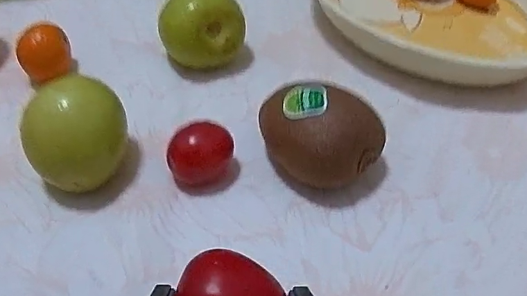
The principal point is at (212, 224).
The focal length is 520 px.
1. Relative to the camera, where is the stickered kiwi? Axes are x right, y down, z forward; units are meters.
(0.042, -0.017, 0.228)
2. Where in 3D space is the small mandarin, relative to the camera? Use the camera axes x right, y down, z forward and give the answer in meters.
(-0.114, -0.076, 0.299)
